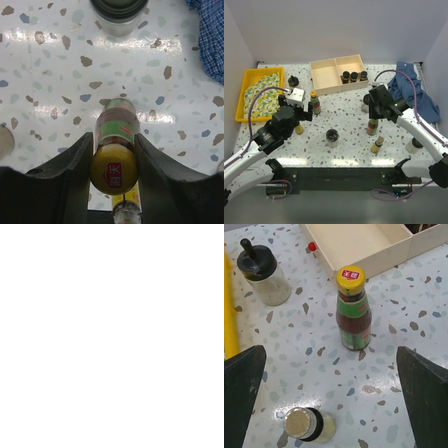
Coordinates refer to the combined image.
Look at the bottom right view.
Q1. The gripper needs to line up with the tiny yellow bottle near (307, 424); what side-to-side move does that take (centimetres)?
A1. Maybe 2.6 centimetres left.

